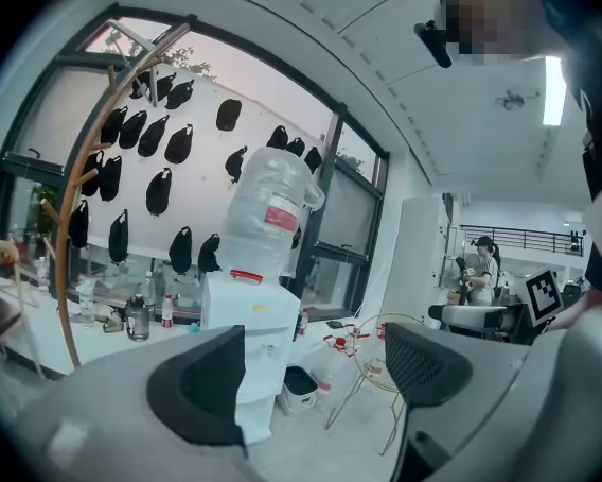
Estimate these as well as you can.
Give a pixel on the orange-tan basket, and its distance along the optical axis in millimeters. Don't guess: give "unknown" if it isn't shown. unknown
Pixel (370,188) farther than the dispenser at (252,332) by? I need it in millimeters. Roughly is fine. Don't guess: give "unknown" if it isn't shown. 1190 millimeters
